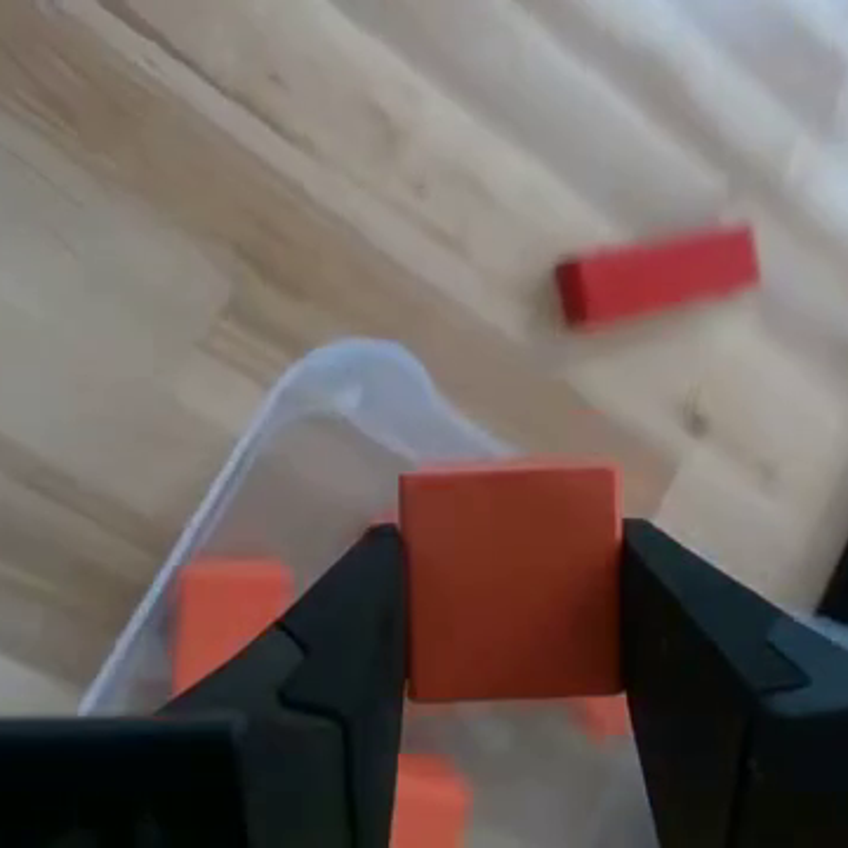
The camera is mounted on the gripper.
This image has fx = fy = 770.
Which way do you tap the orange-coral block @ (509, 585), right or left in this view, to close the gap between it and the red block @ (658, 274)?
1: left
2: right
2
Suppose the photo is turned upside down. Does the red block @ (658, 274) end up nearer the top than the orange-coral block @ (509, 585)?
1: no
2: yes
1
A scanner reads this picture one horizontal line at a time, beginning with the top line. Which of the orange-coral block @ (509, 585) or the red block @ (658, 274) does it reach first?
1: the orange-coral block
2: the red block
2
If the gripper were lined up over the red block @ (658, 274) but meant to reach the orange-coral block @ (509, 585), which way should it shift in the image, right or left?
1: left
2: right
1
